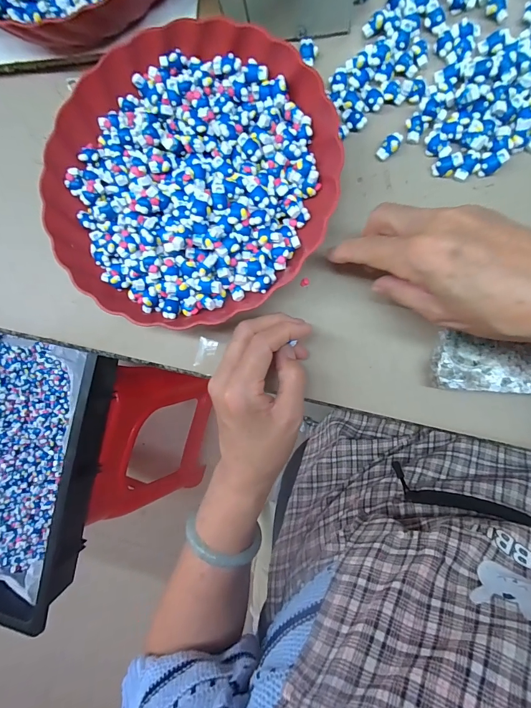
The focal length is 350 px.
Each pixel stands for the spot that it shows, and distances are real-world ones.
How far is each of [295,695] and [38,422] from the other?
577 millimetres

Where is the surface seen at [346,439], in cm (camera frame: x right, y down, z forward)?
(9.3, 9.8, 40.4)

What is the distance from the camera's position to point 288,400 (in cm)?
25.4

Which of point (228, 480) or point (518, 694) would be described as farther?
point (228, 480)

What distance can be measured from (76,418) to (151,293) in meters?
0.32

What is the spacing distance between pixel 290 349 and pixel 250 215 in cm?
11.0

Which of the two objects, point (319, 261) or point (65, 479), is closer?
point (319, 261)

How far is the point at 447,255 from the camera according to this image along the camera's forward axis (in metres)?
0.19

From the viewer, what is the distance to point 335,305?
0.985 feet

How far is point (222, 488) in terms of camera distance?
278 mm

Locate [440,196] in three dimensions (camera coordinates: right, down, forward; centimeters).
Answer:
(14.6, -13.1, 29.2)

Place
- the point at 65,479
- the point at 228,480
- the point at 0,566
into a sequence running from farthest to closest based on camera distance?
the point at 0,566 > the point at 65,479 > the point at 228,480

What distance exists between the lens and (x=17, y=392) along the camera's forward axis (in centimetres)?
60.4

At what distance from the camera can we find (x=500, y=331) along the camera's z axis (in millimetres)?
189

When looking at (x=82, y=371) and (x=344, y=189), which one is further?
(x=82, y=371)

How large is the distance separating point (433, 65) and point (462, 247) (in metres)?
0.21

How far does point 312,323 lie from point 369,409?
0.09 metres

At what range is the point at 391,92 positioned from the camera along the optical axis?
0.956ft

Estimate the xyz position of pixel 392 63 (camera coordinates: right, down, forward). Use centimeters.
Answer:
(10.6, -24.3, 29.3)

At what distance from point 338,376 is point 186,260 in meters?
0.16

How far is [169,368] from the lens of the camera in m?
0.32

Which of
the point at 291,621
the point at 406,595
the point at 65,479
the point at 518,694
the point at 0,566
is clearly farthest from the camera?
the point at 0,566

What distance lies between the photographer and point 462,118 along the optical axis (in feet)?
0.92
